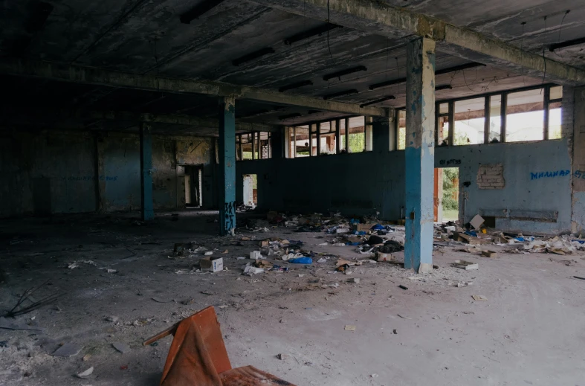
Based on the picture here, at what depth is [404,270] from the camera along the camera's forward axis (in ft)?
22.0

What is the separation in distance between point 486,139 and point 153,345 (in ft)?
37.7

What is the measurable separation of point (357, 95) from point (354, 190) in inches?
181

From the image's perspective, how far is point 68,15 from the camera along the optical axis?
6430mm

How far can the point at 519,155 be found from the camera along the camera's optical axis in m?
11.1

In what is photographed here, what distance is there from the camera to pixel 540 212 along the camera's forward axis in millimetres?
10742

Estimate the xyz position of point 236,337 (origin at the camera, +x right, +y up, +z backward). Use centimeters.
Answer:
(-57, -147, -388)

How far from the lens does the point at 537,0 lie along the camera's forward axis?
5.88 m

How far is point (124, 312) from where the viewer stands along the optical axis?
469 cm

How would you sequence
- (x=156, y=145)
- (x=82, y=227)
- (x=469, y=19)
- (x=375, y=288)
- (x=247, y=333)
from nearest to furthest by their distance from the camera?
(x=247, y=333) → (x=375, y=288) → (x=469, y=19) → (x=82, y=227) → (x=156, y=145)

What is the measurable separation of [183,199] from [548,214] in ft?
59.5

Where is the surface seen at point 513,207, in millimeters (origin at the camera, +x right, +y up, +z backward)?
(6572, -420, -11297)

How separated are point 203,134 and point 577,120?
17226mm

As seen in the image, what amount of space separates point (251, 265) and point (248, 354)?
3.70 m

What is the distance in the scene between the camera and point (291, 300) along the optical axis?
16.7ft

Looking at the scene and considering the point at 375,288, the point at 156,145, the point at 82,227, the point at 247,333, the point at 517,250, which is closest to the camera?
the point at 247,333

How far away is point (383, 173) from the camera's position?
14.8 m

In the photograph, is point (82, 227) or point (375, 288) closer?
point (375, 288)

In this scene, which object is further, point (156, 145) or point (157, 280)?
point (156, 145)

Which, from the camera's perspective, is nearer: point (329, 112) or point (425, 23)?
point (425, 23)

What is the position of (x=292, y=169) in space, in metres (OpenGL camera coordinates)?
(0.00, 1.16, -18.52)

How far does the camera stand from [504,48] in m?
7.76

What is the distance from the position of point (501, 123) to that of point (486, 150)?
0.91m
